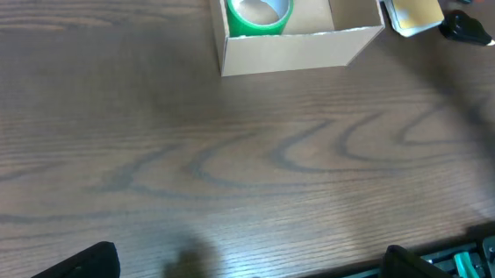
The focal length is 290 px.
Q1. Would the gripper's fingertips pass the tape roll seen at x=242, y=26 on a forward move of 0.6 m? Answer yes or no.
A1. yes

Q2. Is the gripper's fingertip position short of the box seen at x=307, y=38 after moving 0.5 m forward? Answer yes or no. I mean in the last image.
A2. no

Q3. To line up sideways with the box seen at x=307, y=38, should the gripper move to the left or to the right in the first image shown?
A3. right

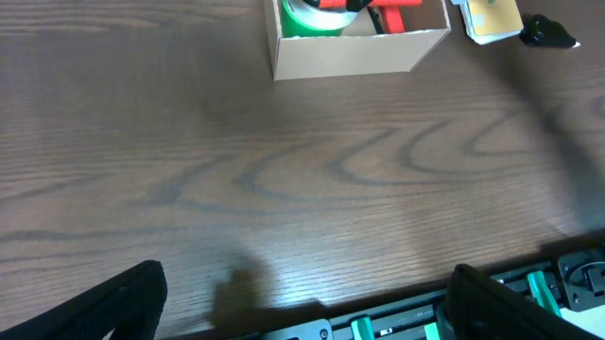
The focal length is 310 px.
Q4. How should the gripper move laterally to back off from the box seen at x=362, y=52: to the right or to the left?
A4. left

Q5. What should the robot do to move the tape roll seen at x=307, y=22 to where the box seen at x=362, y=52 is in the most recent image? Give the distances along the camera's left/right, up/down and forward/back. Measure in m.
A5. 0.062 m right; 0.032 m down; 0.006 m forward

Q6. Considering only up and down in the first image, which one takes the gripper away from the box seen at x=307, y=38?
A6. down

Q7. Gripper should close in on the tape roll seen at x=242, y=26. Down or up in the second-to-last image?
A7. up

